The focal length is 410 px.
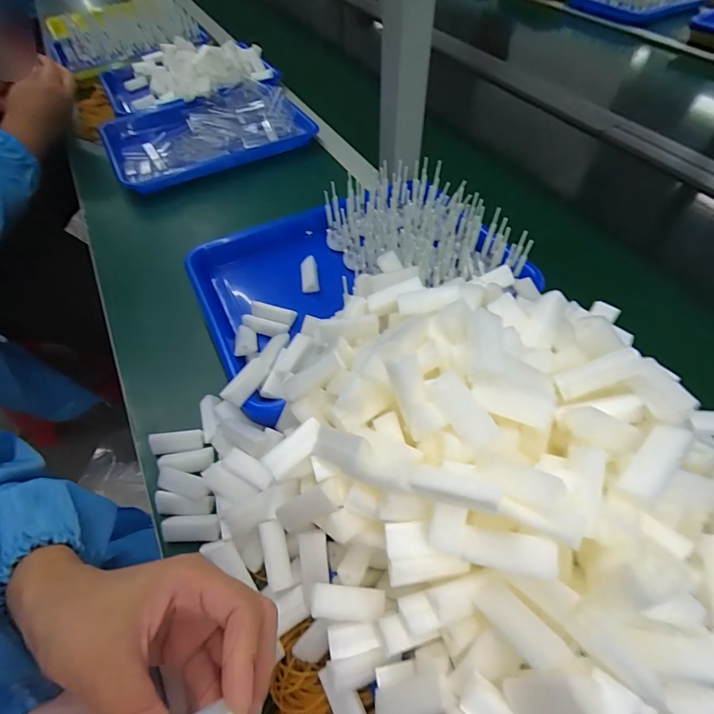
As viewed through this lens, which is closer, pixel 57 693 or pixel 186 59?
pixel 57 693

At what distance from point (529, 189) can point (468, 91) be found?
52.7cm

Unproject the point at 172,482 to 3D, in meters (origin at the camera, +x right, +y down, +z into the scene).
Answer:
(-0.156, 0.106, 0.346)

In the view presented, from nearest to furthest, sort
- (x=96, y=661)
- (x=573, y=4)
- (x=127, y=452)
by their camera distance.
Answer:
1. (x=96, y=661)
2. (x=127, y=452)
3. (x=573, y=4)

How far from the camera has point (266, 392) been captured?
35.0cm

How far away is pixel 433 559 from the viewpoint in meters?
0.22

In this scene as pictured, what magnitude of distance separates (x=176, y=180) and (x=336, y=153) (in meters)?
0.28

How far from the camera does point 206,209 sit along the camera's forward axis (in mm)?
674

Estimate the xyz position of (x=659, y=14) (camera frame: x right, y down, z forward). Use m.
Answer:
(0.852, -0.963, 1.151)

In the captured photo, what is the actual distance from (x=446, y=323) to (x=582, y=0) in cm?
154.6

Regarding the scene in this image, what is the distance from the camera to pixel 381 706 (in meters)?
0.23

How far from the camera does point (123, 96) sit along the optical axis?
877 millimetres

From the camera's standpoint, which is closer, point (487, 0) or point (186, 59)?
point (186, 59)

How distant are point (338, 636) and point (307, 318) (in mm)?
254

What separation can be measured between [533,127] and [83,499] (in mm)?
1535

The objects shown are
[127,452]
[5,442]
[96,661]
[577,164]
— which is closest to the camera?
[96,661]

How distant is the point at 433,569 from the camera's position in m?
0.23

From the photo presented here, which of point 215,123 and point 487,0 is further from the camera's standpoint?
point 487,0

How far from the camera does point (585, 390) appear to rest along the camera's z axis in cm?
24.8

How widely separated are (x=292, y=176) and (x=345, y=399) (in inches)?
21.09

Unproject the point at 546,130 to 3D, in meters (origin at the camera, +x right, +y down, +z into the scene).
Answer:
(0.621, -0.742, 1.340)

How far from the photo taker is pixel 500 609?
0.21 m

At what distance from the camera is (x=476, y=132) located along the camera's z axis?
1.32 metres
